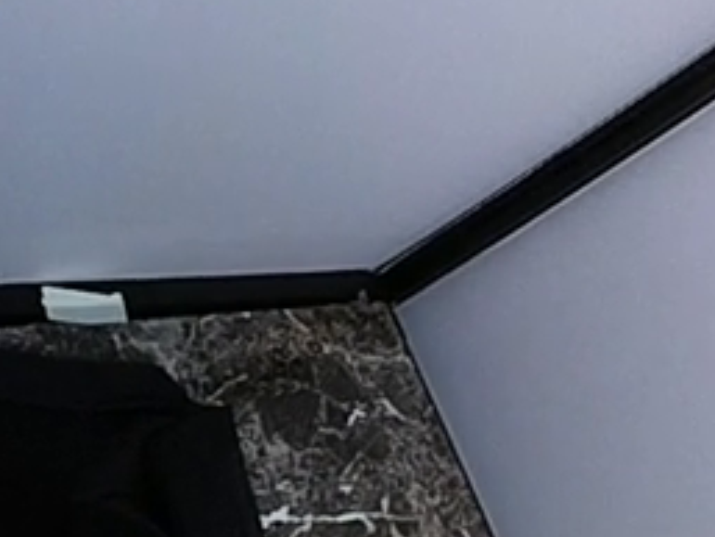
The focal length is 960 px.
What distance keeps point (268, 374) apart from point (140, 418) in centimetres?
14.6

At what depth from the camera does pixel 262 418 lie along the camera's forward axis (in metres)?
0.634

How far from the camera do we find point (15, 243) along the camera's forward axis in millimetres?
506

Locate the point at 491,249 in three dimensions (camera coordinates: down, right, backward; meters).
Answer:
(-0.018, 0.121, -0.865)

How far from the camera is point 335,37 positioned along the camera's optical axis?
465 millimetres

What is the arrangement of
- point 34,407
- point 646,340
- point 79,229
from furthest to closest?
1. point 646,340
2. point 79,229
3. point 34,407

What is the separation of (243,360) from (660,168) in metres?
0.386

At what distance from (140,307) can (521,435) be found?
39.1cm

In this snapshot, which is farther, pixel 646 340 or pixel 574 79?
pixel 646 340

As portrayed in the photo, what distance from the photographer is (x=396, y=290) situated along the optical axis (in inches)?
35.04

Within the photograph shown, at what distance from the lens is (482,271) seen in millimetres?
870

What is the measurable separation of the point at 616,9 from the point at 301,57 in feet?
0.776

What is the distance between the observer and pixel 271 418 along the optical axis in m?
0.640

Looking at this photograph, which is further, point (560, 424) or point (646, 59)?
point (560, 424)

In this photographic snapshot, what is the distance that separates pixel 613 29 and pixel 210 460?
37.9cm

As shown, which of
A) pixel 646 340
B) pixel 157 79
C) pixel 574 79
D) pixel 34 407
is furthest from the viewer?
pixel 646 340

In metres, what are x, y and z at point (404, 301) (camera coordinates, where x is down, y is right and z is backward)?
(0.032, 0.045, -0.908)

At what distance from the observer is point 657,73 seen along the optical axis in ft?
2.407

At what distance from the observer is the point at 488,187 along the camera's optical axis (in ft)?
2.651

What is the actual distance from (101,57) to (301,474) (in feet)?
1.130

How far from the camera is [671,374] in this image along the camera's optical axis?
0.770 metres

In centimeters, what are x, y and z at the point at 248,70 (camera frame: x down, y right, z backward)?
(-9.7, -5.2, -45.9)

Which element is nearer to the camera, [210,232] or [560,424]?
[210,232]
